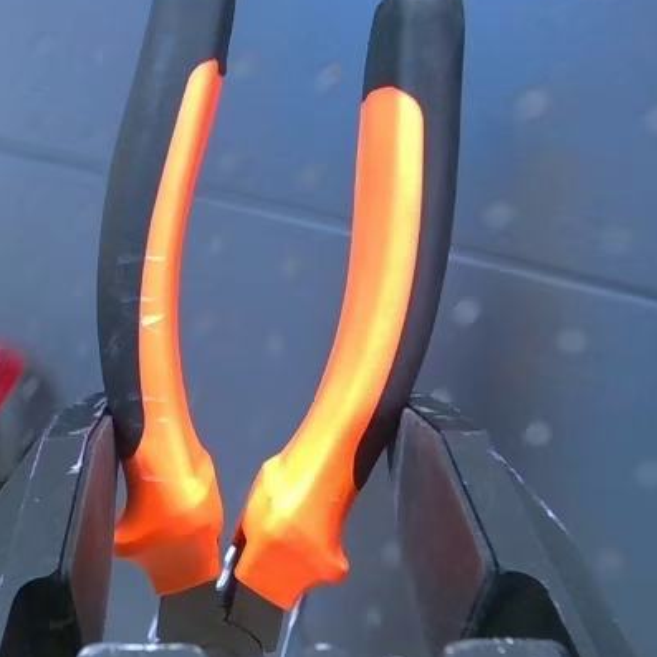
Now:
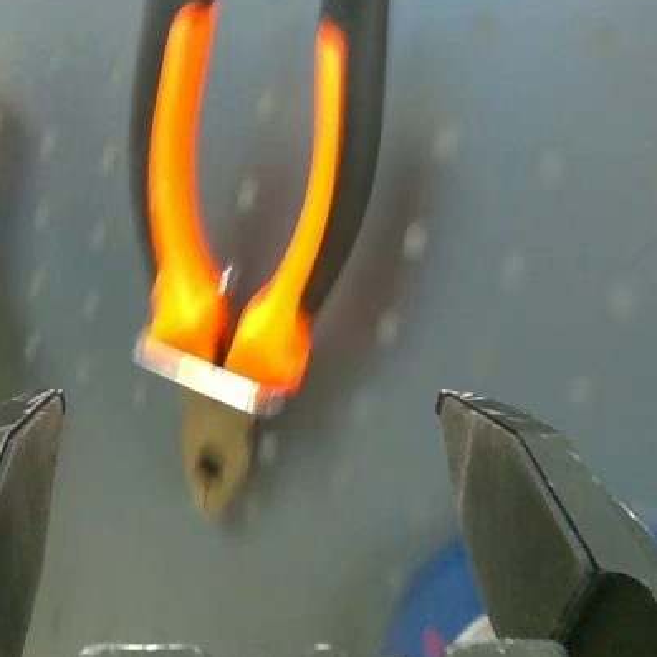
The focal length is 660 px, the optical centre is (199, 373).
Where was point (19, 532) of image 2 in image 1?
on the gripper
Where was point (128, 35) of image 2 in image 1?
hidden
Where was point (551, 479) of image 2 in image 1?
on the gripper
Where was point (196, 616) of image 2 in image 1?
out of view
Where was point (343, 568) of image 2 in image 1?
out of view
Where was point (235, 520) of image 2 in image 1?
out of view
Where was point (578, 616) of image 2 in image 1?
on the gripper
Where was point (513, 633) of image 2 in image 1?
on the gripper
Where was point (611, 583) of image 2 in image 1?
on the gripper
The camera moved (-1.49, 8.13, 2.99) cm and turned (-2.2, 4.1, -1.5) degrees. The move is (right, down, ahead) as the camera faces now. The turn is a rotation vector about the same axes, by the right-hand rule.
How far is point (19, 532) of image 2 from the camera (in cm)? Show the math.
Same point in image 1: it moves with the camera, so can't triangulate
Estimated depth ~ 9.8 cm
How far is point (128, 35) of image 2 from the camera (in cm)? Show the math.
Same point in image 1: hidden, so can't triangulate
Estimated depth ~ 19.9 cm
